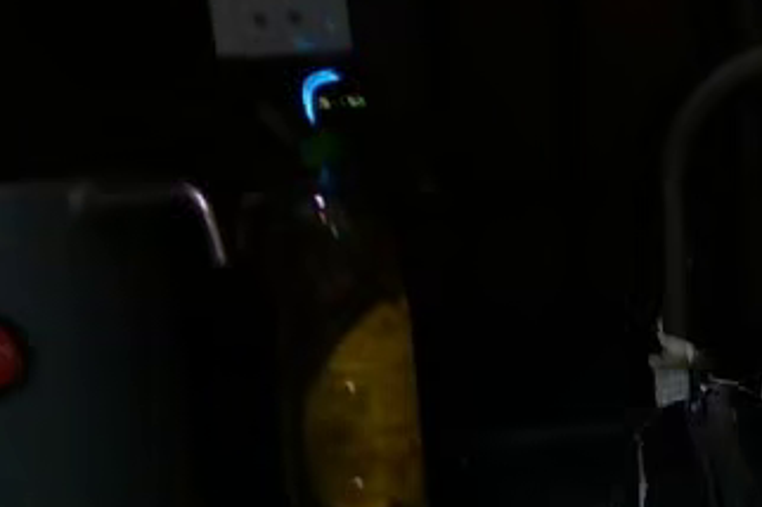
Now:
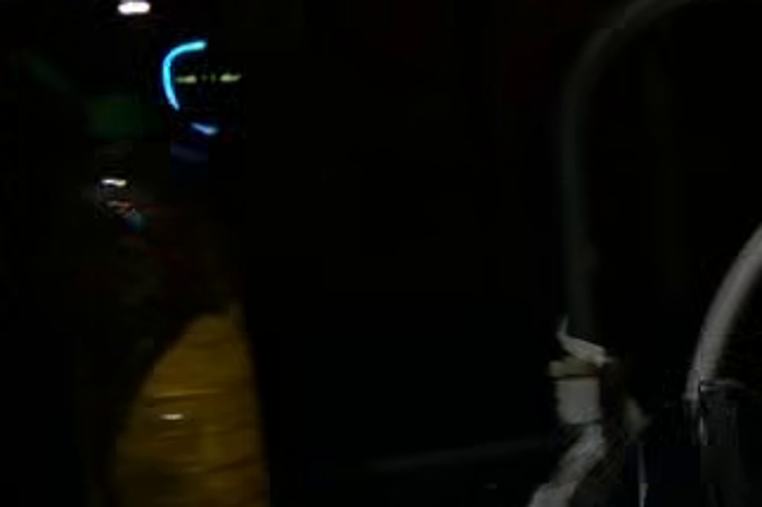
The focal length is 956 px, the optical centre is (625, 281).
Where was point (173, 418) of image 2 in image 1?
[349, 387]
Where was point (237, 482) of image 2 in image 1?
[397, 441]
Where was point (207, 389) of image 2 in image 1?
[376, 366]
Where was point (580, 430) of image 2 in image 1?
hidden
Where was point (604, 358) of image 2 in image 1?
[694, 354]
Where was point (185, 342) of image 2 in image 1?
[366, 327]
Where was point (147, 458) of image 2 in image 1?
[331, 418]
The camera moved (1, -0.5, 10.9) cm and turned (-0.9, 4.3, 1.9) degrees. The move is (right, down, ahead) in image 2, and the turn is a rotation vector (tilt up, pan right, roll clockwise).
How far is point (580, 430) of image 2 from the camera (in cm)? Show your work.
Match in image 1: hidden, so can't triangulate
Estimated depth: about 49.0 cm
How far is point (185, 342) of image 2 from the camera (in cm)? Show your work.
Match in image 1: (366, 327)
Lens distortion: small
Without the rotation = (366, 327) rotated by (0.9, -4.3, -1.9) degrees = (289, 323)
Disparity in x = 289 - 185 = 104 px
Pixels from centre = 289 - 625 = -336 px
Depth = (focal length * move right - pixels from centre * move ahead) / disparity = (956 * 1 - (-336) * 10.9) / 104 = (956 - (-3662.4)) / 104 = 4618.4 / 104 = 44.4 cm
